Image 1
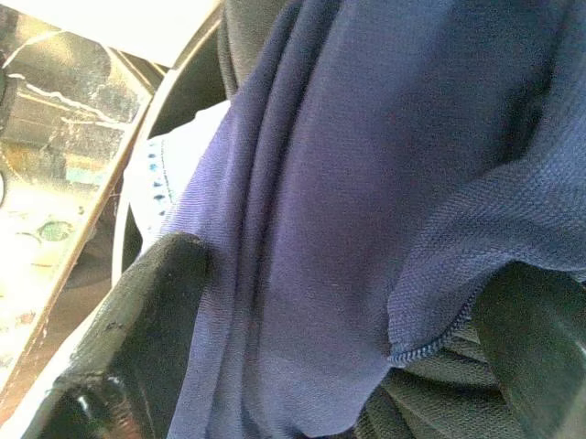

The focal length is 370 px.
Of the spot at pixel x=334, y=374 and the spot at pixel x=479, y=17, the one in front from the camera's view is the spot at pixel x=479, y=17.
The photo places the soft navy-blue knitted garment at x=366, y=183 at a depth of 8.7 cm.
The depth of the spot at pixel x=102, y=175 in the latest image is 37.3 cm.
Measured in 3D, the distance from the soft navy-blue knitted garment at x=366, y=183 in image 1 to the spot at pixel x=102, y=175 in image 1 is 35.7 cm.
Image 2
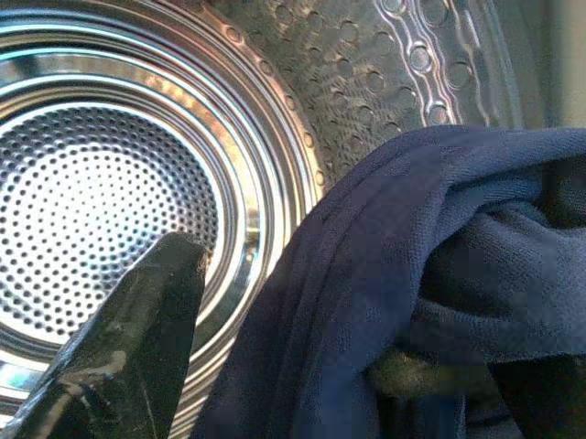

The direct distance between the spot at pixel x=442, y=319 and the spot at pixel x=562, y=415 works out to 2.5 cm.
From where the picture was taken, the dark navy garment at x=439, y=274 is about 7.3 cm away.
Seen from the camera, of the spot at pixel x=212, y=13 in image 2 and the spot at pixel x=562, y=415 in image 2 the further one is the spot at pixel x=212, y=13 in image 2.
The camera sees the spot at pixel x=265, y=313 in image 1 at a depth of 10.0 cm.
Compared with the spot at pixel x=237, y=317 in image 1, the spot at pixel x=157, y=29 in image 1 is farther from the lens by 9.6 cm.
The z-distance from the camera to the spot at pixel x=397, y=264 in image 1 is 8.7 cm.
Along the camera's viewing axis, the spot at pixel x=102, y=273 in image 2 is 48.1 cm out.
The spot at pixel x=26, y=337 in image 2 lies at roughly 43.2 cm from the camera.
